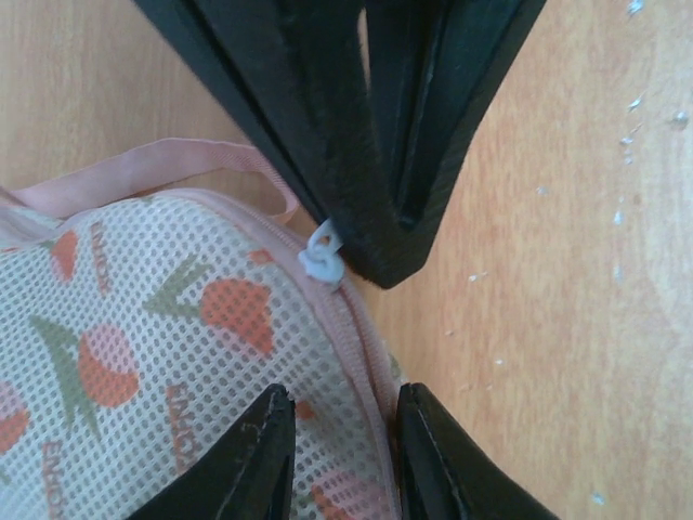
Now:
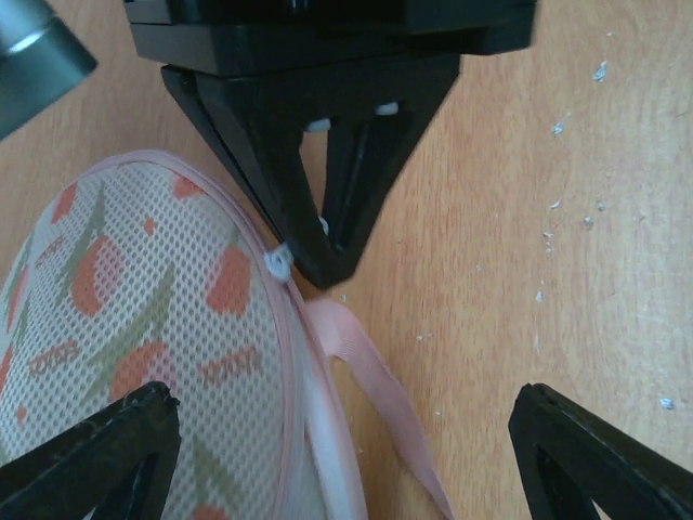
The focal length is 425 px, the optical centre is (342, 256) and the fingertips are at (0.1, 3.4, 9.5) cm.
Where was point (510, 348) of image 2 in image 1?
[584, 282]
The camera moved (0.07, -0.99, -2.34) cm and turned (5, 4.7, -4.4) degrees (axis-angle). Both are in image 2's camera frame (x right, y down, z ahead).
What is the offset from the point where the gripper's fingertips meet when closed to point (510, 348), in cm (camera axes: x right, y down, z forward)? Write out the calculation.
Same point in image 1: (584, 282)
Lens distortion: small
Corrected for the turn = (584, 282) rotated by (-5, -4.7, 4.4) degrees = (538, 334)
Disparity in x = 538 - 510 = 28 px
Pixels from centre = 538 - 342 = 196 px
Depth = (focal length × move right - pixels from centre × move ahead) / disparity = (425 × 0.07 - 196 × (-2.34)) / 28 = (29.75 - (-458.64)) / 28 = 488.39 / 28 = 17.4 cm
Right of the camera = (x - centre x) × depth / focal length = (510 - 342) × 17.4 / 425 = 6.9 cm
Down from the camera = (y - centre y) × depth / focal length = (348 - 256) × 17.4 / 425 = 3.8 cm
From the fingertips = (right, down, depth) - fingertips = (6.9, 3.8, 17.4) - (0.1, 3.4, 9.5) = (6.8, 0.4, 7.9) cm
Between the fingers? no
